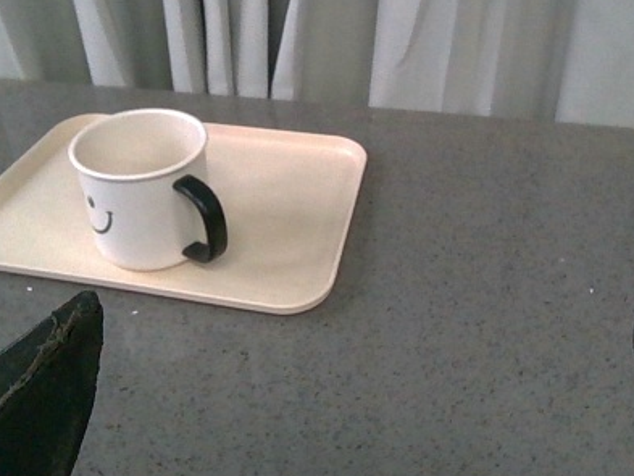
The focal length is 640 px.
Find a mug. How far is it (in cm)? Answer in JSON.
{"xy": [157, 217], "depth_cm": 43.1}
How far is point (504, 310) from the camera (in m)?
0.431
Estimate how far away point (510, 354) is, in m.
0.399
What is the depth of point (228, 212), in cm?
52.7
